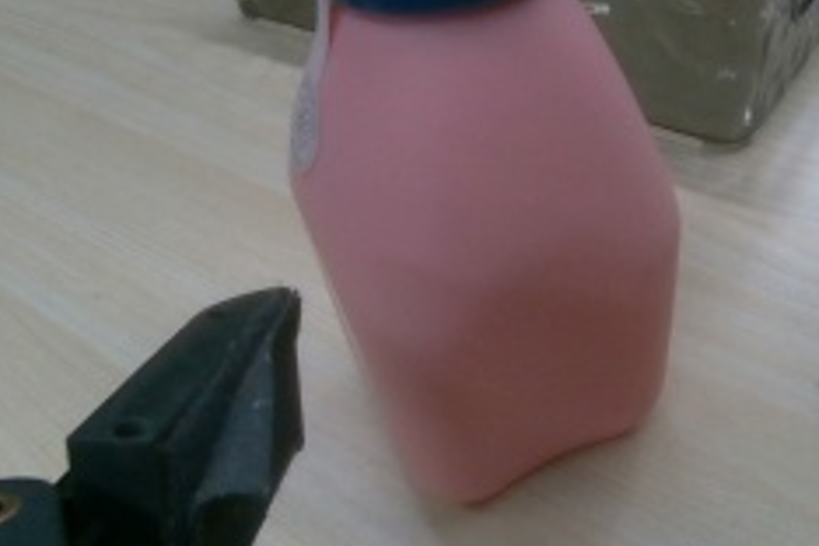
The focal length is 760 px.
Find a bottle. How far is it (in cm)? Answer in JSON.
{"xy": [491, 229], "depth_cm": 12.6}
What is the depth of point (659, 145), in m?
0.271
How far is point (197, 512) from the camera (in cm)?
6.9
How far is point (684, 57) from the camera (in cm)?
24.7
